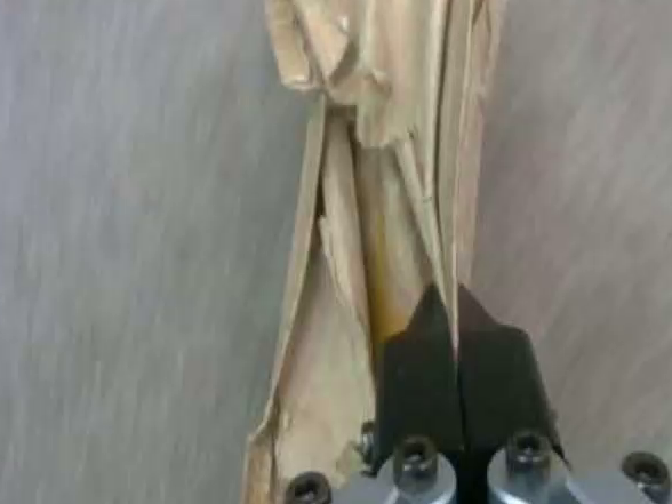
Which one is farther, camera-wise: the spot at 31,344 or the spot at 444,301? the spot at 31,344
Which would the camera see as farther away: the spot at 341,305 or the spot at 242,404? the spot at 242,404
which is deeper the spot at 274,106 or the spot at 335,16 the spot at 274,106
Guess how far the spot at 144,0 is from the lens. A rough figure will do. about 24 cm
Kindly provide the distance between the spot at 335,16 and the spot at 242,404. A rough figure will do. about 10 cm
how far between the spot at 444,301 and the spot at 274,106
A rough figure will do. about 11 cm
how far between the spot at 31,344 and the spot at 144,0
A rough figure will do. about 11 cm
